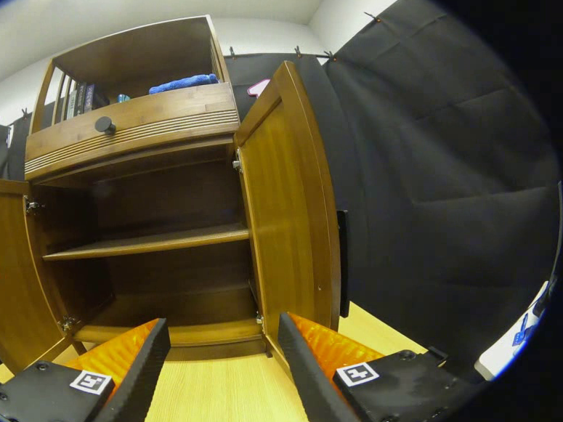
**Roughly how far is the spot at pixel x=197, y=112 from the spot at pixel x=287, y=224 in the actual scene? Give it in millimetres. Answer in a sentence.**
distance from the spot at pixel x=197, y=112 to the spot at pixel x=287, y=224 is roughly 354mm

**What's the camera's distance to the spot at pixel x=197, y=112? Give it in millimetres. Answer in a sentence.**
Along the camera's viewing axis, the spot at pixel x=197, y=112 is 445mm out.

**camera-to-spot at pixel x=397, y=177 minus camera-to-spot at pixel x=187, y=207? Give it in millimetres. Answer in a sentence.**
The distance from the camera to the spot at pixel x=397, y=177 exceeds that to the spot at pixel x=187, y=207 by 166mm.

**How much distance separates the camera from the spot at pixel x=358, y=148? Give it in millimetres. Answer in a sentence.**
Looking through the camera, the spot at pixel x=358, y=148 is about 1081mm away.

**Find the depth of the spot at pixel x=287, y=224. Give it in millimetres. Answer in a sentence.**
The spot at pixel x=287, y=224 is at a depth of 300mm.

**The spot at pixel x=242, y=326 is how far from the camera? Give it in millimetres. Answer in a sentence.**
The depth of the spot at pixel x=242, y=326 is 571mm.

